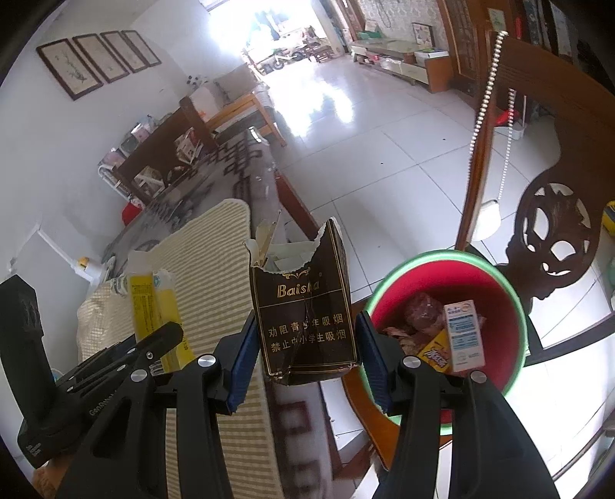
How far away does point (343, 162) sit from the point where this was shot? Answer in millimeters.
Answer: 1517
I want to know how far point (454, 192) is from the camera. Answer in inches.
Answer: 41.7
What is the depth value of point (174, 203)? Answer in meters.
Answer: 0.586
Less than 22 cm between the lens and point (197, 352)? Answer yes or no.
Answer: No
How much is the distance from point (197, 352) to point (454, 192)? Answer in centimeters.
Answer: 130.8
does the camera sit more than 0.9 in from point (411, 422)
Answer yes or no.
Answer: Yes
